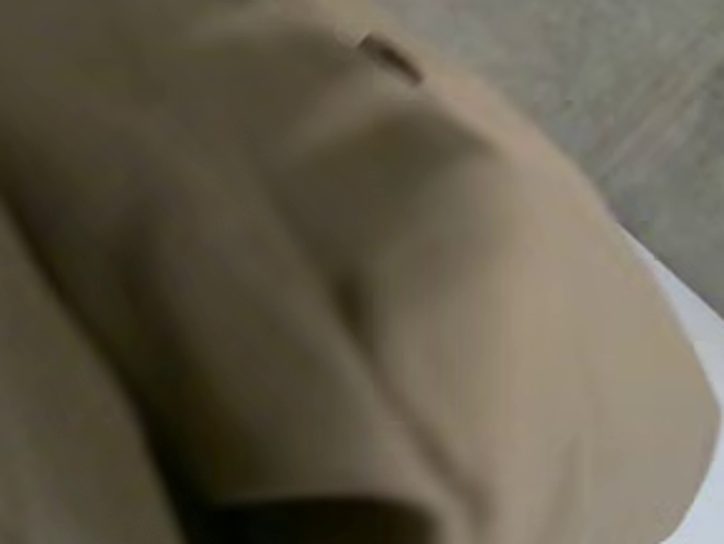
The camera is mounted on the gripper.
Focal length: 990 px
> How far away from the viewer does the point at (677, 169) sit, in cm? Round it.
70 cm
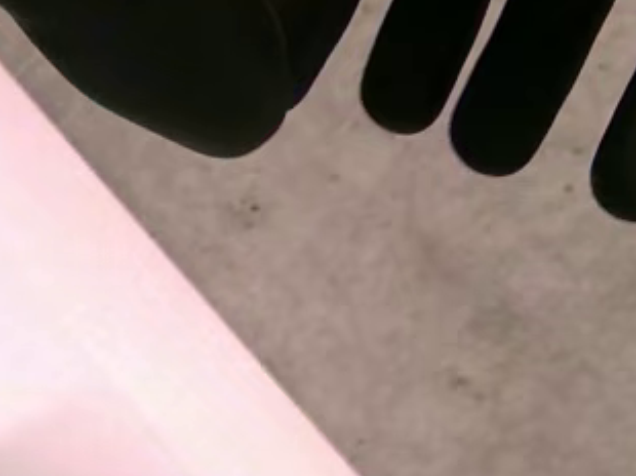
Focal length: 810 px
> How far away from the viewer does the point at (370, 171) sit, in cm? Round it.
60 cm
